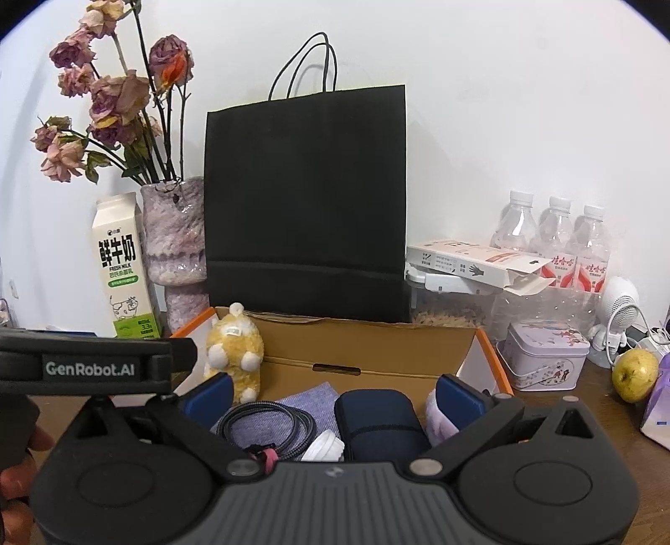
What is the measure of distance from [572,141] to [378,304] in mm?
379

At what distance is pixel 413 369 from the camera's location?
0.35m

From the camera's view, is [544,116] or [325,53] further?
[325,53]

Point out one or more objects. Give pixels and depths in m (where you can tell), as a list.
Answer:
- purple cloth [309,398]: 0.314 m
- white cap [322,449]: 0.212 m
- yellow fruit [635,375]
- black paper bag [306,201]: 0.326 m
- yellow-and-white plush toy [235,348]: 0.262 m
- coiled black cable [268,423]

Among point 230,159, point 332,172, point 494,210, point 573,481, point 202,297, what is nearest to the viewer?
point 573,481

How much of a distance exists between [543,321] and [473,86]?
33.7 cm

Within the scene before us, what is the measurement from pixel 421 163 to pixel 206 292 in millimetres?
357

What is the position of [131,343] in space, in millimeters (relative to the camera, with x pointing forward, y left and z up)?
(86, 67, -14)

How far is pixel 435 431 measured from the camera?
201mm

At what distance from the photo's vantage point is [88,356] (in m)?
0.07

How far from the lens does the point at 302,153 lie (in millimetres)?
309

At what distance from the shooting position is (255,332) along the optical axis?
28.1 centimetres

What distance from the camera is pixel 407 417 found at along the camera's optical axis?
0.25 m

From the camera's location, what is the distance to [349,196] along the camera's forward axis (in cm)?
31.0

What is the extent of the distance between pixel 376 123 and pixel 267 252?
0.19m

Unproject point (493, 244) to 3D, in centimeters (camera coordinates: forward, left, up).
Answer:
(38.4, -21.8, 8.0)

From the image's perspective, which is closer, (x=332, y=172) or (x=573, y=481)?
(x=573, y=481)

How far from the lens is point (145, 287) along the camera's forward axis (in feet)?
1.32
